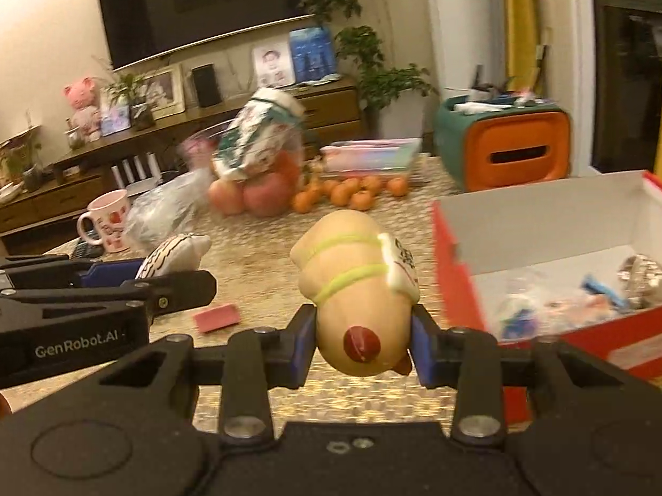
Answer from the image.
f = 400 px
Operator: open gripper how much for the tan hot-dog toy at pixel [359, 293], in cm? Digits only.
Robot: 3.6
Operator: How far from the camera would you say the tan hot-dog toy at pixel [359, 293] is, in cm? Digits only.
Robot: 12.7
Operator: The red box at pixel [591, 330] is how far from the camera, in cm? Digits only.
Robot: 22.0
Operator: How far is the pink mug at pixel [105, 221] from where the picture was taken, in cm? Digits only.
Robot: 61.1
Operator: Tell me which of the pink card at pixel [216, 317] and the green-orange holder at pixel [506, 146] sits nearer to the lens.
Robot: pink card
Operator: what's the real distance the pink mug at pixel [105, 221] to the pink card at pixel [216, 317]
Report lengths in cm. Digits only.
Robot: 36.5
